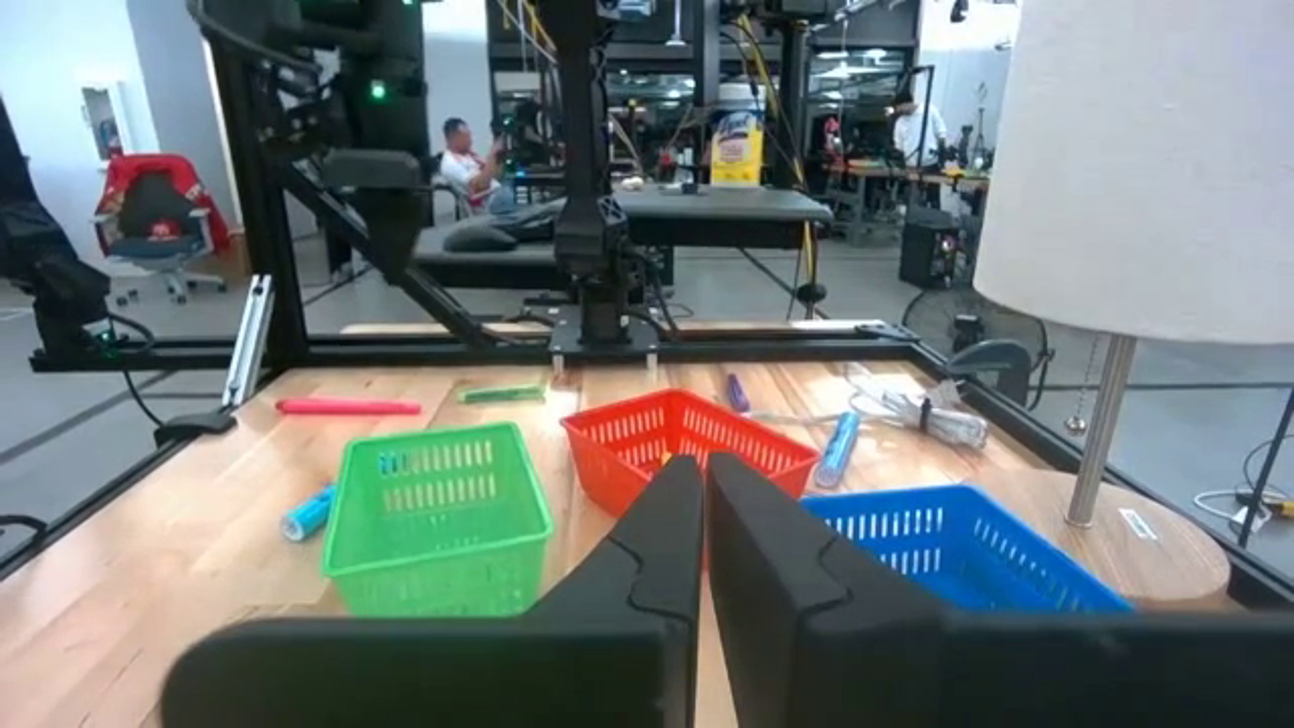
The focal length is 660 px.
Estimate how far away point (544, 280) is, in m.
1.085
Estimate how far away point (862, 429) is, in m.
0.589
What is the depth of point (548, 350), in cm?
74.9
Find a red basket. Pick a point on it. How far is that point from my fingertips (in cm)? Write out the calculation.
Where the fingertips would meet: at (703, 480), depth ≈ 10.9 cm
Red basket: at (621, 433), depth ≈ 50.1 cm
Forward = object depth - fingertip depth = 50.1 - 10.9 = 39.2 cm
Right of the fingertips ≈ -2.4 cm
Down from the fingertips ≈ 3.1 cm
Straight-line distance = √(forward² + right² + down²) = √(39.2² + (-2.4)² + 3.1²) = 39.4 cm
